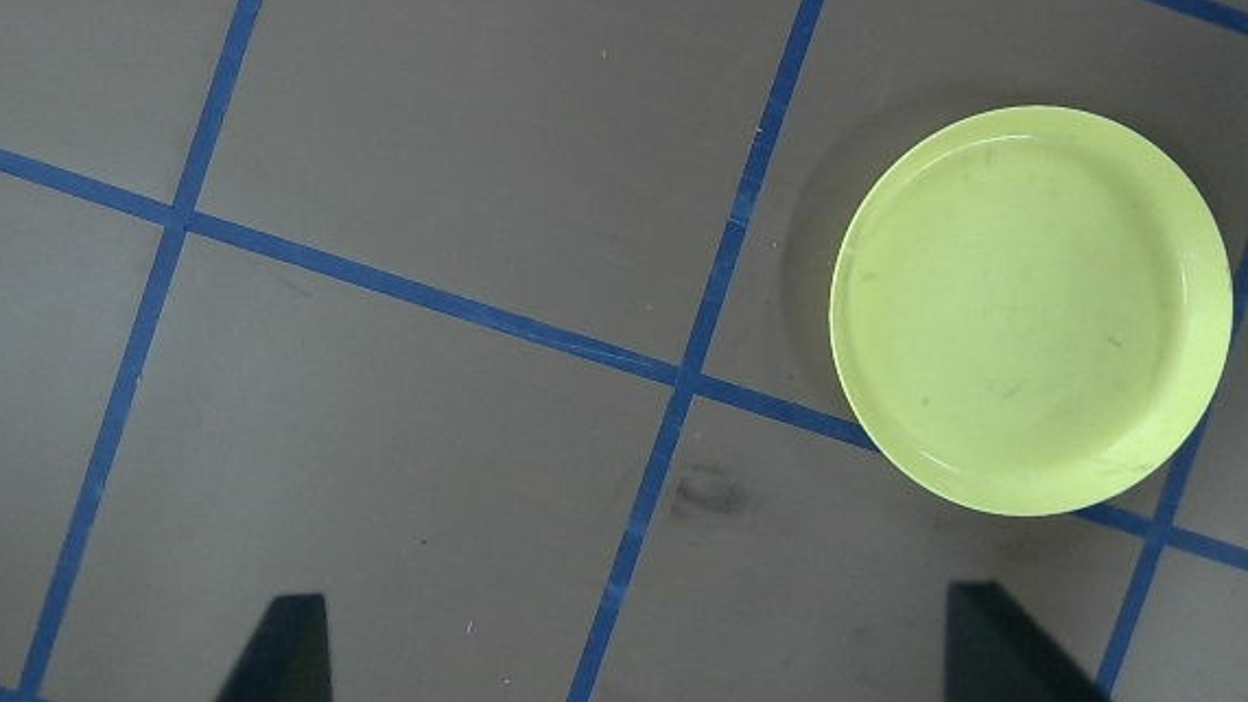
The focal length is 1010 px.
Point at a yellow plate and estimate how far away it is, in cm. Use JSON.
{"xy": [1032, 298], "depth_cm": 46.6}
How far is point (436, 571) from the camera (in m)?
0.469
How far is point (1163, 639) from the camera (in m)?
0.479
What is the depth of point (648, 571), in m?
0.471
